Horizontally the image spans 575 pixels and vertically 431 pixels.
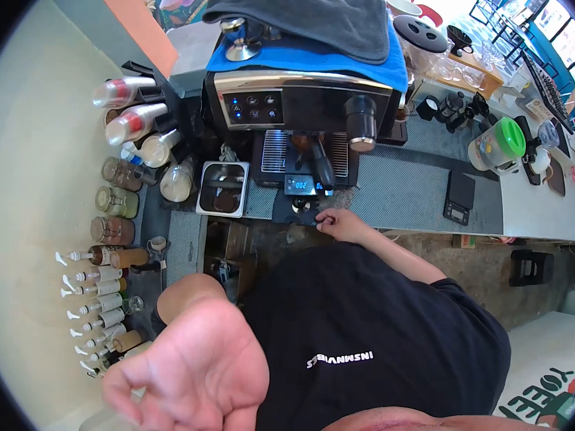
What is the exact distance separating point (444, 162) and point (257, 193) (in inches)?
28.62

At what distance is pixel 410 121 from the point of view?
70.1cm

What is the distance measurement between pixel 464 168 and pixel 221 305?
96.9 cm

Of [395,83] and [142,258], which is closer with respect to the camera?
[395,83]

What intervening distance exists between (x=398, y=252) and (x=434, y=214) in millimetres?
387

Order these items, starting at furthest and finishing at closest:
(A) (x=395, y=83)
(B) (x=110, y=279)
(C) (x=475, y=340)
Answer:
(B) (x=110, y=279)
(A) (x=395, y=83)
(C) (x=475, y=340)

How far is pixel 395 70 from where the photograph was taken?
233 millimetres

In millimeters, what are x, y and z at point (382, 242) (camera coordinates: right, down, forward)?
(221, 65, 478)

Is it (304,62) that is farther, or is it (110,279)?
(110,279)

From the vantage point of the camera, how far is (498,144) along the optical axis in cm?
48.7

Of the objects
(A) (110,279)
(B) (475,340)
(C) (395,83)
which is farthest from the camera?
(A) (110,279)

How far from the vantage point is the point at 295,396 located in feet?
0.50

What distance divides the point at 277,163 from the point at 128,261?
1.981 ft

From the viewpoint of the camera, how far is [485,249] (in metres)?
1.39

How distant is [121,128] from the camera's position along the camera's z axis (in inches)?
13.71

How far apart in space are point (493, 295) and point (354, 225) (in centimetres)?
176.7

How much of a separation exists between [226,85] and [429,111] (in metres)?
0.81

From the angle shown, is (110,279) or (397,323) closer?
(397,323)

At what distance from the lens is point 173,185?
57.8cm

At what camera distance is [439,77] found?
1.765 ft

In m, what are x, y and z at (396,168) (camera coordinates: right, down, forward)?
(0.385, -0.168, 0.707)

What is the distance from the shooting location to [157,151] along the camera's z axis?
21.35 inches

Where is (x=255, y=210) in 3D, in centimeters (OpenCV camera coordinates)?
(-10.8, -1.6, 74.9)
